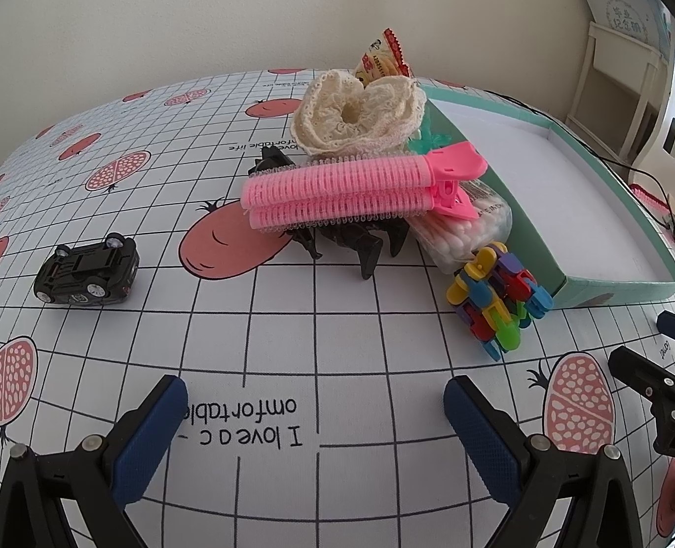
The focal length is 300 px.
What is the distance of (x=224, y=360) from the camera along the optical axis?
0.346ft

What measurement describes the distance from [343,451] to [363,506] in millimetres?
21

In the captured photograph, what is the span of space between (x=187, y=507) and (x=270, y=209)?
12.5 centimetres

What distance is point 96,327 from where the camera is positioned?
0.357ft

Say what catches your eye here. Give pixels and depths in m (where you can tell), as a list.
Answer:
- pink roller hair clip (355, 192)
- snack packet (382, 58): 0.179 m
- black toy car (89, 273): 0.106 m
- cream lace scrunchie (357, 113)

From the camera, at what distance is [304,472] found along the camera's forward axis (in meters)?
0.082

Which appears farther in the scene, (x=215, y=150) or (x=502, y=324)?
(x=215, y=150)

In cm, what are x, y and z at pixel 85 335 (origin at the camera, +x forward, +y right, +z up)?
(10.5, -11.9, -2.8)

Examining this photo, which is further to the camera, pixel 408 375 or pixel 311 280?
pixel 311 280

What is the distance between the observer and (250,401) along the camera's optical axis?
0.316 ft

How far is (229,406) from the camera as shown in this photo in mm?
94

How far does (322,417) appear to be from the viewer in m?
0.094

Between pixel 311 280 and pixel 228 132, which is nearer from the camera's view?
pixel 311 280

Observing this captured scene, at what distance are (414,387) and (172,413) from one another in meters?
0.084

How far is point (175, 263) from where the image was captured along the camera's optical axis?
136 millimetres

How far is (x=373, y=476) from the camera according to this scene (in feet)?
0.268

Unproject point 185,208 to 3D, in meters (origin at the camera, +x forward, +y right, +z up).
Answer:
(0.163, -0.090, 0.040)

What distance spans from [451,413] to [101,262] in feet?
0.517
